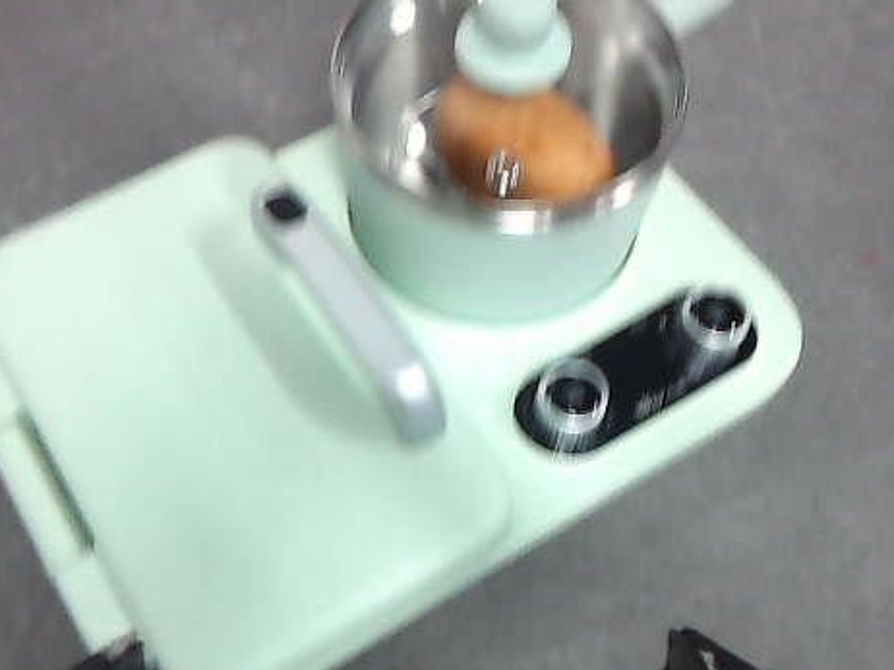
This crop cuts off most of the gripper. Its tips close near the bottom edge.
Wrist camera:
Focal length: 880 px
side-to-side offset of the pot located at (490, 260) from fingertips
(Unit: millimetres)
36mm to the right
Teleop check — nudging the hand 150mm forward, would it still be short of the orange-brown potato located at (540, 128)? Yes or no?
yes
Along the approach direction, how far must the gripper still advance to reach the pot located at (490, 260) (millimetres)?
288mm
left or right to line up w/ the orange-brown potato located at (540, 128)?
right
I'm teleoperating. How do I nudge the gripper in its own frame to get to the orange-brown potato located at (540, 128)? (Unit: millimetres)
57mm to the right; 68mm up; 304mm forward
